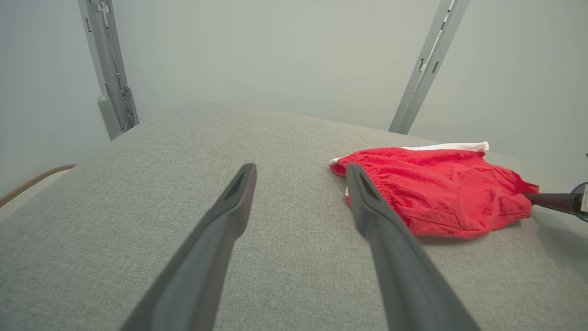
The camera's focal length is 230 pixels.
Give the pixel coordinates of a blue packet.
I can't find the blue packet in this picture.
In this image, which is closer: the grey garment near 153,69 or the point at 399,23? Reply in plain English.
I don't see a grey garment.
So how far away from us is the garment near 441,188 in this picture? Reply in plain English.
Roughly 24.9 cm.
